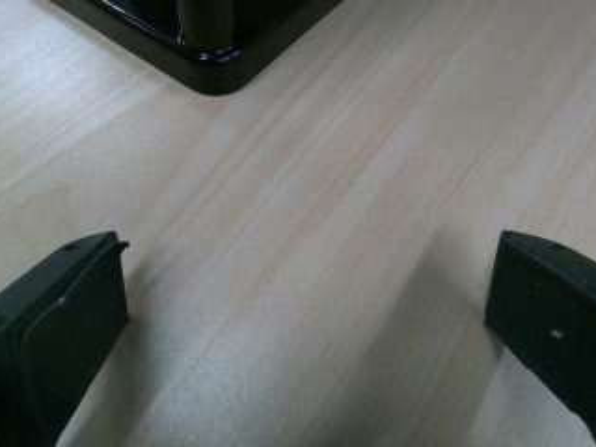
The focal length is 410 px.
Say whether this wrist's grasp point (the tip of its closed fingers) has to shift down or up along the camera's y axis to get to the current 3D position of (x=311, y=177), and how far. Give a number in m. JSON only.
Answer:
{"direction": "up", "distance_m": 0.021}

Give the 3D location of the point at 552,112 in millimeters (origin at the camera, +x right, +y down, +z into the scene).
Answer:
(82, -36, 137)

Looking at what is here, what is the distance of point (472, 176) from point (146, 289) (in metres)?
0.097

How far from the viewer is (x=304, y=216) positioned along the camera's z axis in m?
0.112

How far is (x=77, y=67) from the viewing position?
5.21 inches

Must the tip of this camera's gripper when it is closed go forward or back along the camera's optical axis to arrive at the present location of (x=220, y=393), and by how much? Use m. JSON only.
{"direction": "back", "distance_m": 0.024}

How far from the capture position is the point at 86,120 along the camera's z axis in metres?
0.123

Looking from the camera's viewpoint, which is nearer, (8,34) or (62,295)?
(62,295)

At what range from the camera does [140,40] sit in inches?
5.08

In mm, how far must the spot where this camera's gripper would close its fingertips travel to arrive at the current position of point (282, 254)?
9

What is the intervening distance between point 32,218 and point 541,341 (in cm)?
12.3

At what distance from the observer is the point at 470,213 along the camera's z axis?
0.384 ft

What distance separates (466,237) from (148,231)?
0.283 ft

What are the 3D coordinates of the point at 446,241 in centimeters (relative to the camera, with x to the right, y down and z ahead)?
(4.0, 0.5, 11.2)

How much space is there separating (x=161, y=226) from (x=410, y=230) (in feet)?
0.223

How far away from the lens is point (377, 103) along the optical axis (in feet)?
0.440

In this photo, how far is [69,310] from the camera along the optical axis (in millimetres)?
64

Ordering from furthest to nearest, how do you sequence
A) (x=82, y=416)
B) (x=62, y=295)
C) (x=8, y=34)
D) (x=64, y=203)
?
(x=8, y=34)
(x=64, y=203)
(x=82, y=416)
(x=62, y=295)

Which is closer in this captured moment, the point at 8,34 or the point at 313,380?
the point at 313,380

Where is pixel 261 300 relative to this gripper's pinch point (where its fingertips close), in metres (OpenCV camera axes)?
(-0.010, 0.012, -0.013)

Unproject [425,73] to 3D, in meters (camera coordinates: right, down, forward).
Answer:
(0.043, -0.051, 0.142)

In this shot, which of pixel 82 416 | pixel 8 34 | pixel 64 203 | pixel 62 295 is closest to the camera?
pixel 62 295

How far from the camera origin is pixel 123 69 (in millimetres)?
133

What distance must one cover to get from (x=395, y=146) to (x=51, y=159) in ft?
0.341

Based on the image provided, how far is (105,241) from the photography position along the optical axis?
3.05 inches
